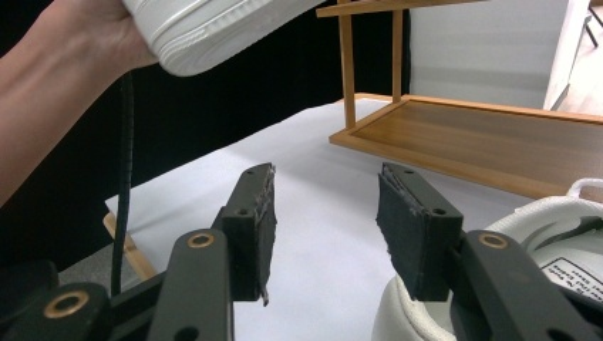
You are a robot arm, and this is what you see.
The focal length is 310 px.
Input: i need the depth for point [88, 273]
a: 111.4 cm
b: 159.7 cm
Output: a: 111.4 cm
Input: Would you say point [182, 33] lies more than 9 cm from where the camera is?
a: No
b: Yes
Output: b: Yes
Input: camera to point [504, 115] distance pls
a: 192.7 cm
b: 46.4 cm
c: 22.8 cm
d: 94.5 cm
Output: b: 46.4 cm
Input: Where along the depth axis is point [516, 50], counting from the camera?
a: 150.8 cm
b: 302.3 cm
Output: a: 150.8 cm
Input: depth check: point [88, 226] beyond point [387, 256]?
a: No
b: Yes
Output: b: Yes
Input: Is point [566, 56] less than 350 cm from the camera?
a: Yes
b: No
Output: a: Yes
